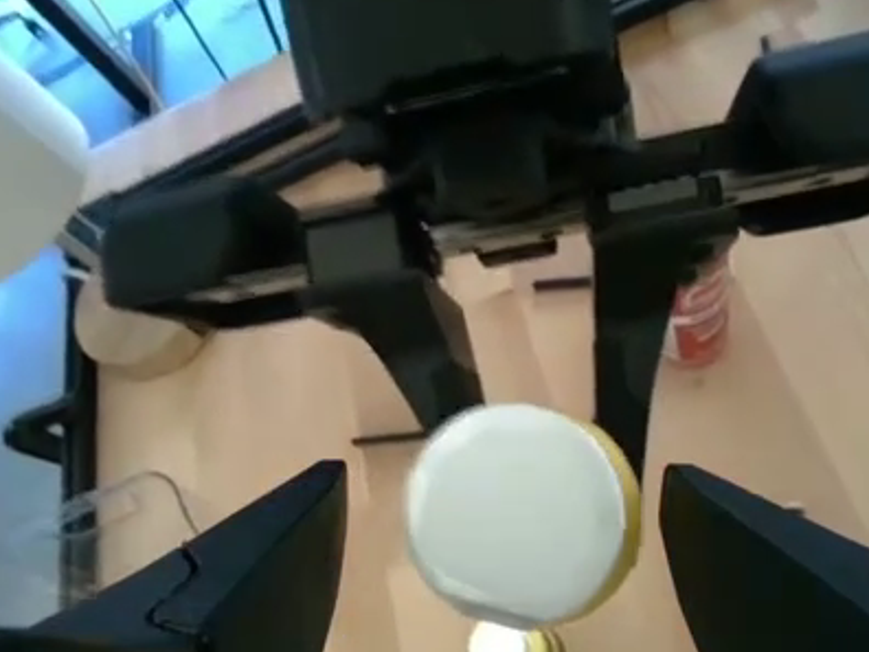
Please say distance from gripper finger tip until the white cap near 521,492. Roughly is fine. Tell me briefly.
About 0.03 meters straight-line.
